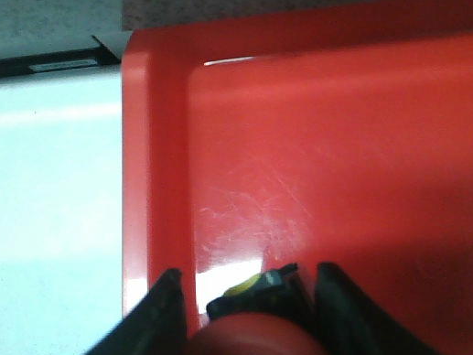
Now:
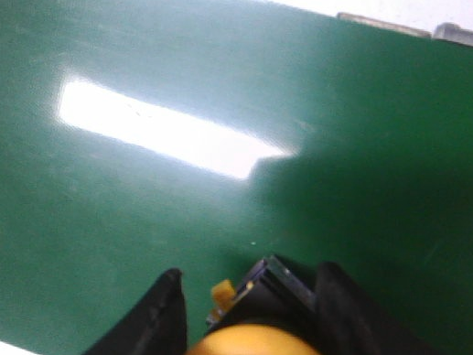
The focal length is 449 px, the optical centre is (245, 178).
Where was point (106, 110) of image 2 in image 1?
out of view
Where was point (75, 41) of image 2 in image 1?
out of view
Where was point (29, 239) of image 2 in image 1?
out of view
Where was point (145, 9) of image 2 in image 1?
out of view
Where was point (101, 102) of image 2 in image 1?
out of view
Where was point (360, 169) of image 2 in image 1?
out of view
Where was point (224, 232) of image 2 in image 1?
out of view
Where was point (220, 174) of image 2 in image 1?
out of view
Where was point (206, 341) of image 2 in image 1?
moved
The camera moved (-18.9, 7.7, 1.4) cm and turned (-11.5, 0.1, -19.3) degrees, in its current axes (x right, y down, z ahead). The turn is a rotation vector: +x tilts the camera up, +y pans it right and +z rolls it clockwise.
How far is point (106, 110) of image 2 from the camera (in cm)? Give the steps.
Match in image 1: out of view, so can't triangulate
Estimated depth ~ 16.7 cm
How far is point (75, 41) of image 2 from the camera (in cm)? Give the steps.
Match in image 1: out of view, so can't triangulate
Estimated depth ~ 16.8 cm
